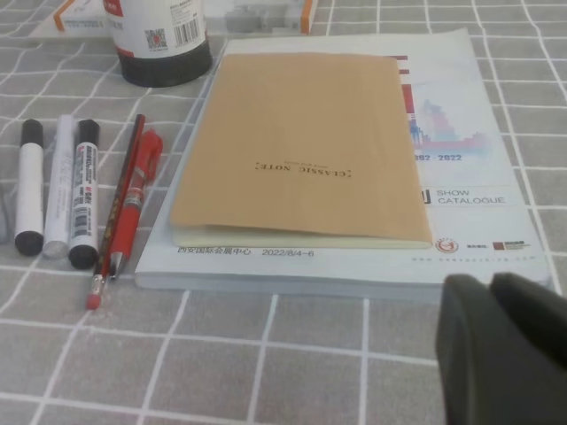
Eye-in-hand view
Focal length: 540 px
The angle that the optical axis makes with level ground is 41°.
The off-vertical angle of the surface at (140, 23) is 3°.
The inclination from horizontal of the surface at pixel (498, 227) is 1°.
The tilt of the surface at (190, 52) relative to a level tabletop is 87°.
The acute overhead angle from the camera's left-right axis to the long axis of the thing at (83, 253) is 76°.
